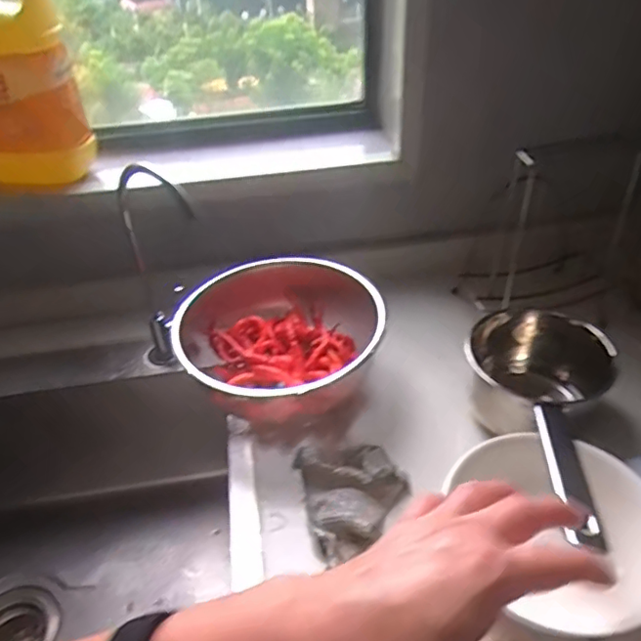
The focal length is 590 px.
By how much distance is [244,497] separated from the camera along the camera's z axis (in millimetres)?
537

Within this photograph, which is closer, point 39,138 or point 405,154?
point 39,138

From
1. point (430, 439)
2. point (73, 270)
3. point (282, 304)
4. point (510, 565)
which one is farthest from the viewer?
point (73, 270)

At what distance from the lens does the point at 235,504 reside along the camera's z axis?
0.529 m

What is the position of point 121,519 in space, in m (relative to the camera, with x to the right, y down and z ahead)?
(-0.249, 0.249, 0.738)

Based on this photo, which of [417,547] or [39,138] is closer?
[417,547]

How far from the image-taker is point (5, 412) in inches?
26.34

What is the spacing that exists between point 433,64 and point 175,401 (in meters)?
0.495

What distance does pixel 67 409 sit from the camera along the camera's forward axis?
2.296 feet

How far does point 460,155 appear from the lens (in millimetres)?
718

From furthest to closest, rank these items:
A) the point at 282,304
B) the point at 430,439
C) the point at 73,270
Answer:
the point at 73,270, the point at 282,304, the point at 430,439

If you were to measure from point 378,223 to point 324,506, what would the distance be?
1.310ft

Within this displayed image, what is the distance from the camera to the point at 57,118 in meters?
0.604

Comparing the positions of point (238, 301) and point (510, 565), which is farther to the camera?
point (238, 301)

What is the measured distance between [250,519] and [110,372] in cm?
24.8

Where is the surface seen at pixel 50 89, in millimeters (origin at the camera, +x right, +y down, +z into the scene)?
(-262, -224, 570)

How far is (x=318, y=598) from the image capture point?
0.242 metres

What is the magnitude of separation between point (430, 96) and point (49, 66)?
406 millimetres

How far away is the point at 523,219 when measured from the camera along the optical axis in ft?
1.987

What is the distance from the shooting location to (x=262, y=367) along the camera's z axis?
1.953 ft

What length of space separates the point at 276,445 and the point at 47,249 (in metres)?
0.391

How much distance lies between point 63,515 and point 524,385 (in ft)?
1.895

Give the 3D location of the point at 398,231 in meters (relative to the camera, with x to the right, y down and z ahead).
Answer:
(0.100, -0.115, 0.760)
